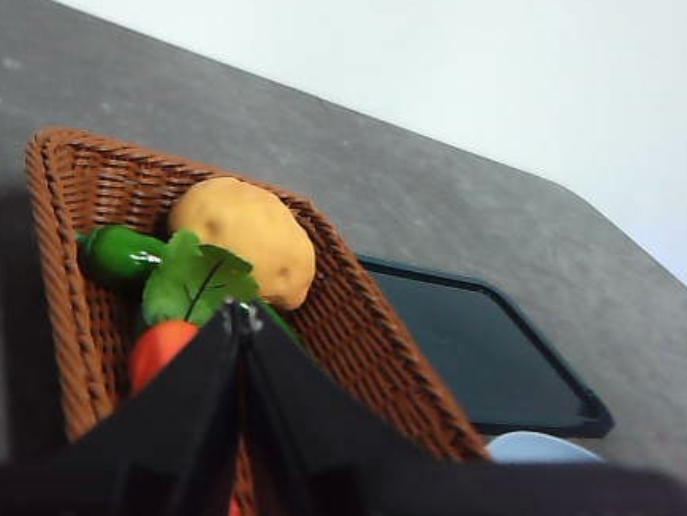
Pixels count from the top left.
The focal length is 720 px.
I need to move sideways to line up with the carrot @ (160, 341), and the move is 34mm to the left.
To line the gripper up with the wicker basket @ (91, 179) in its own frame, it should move 83mm to the left and 66mm down.
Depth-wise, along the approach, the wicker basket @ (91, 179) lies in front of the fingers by 254mm.
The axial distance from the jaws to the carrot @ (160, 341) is 145mm.
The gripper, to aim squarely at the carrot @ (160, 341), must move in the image down.
